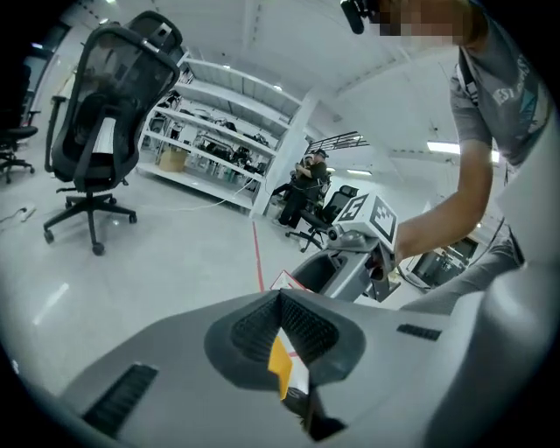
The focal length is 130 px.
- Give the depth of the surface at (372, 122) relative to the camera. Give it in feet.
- 7.8 ft.
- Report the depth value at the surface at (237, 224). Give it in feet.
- 5.6 ft.
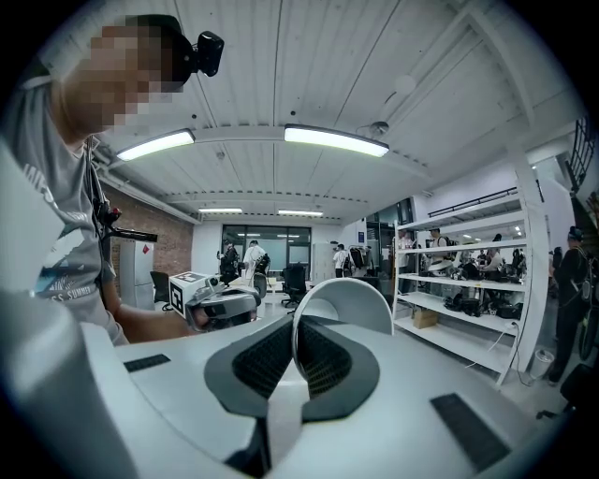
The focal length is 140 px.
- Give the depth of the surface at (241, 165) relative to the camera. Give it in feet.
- 7.9 ft.
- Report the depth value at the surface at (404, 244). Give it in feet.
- 7.2 ft.
